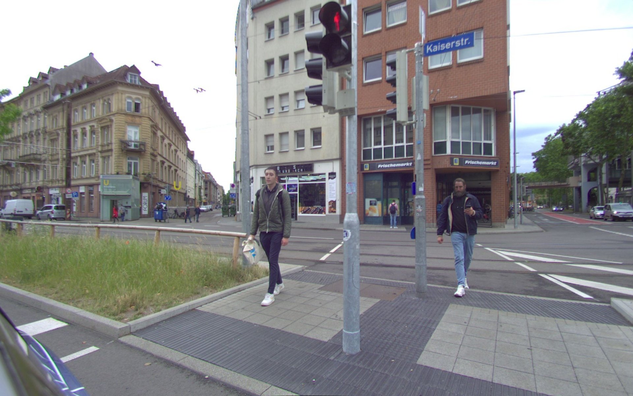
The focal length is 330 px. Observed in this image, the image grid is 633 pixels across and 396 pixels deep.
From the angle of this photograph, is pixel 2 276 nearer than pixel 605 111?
Yes

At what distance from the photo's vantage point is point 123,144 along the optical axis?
125ft

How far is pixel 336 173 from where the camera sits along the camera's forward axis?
904 inches

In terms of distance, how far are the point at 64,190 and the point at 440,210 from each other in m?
53.0

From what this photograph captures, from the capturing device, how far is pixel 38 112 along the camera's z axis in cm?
4945

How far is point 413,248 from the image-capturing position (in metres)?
10.8

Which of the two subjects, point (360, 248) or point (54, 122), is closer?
point (360, 248)

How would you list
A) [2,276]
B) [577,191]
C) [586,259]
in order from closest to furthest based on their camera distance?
1. [2,276]
2. [586,259]
3. [577,191]

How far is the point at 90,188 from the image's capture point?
4085 centimetres

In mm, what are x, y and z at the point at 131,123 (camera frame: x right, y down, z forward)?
(-21404, -8413, 38961)

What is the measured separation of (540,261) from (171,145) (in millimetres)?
57454

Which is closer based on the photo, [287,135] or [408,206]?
[408,206]

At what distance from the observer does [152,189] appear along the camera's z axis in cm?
4245

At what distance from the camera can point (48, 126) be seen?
47.6 metres

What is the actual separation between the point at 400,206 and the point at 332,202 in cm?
464

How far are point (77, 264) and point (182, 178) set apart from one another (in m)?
65.7

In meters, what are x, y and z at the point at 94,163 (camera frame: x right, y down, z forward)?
(-26.79, -4.05, 40.57)

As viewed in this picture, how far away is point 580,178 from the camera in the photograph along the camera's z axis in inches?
2473

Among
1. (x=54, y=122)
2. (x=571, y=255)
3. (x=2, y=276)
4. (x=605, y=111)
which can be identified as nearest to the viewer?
(x=2, y=276)

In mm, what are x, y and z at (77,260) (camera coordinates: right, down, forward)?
(-4267, 1128, 5992)

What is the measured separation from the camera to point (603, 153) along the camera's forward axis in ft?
163

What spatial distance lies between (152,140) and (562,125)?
60.4 meters

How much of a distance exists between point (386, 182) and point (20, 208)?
46227mm
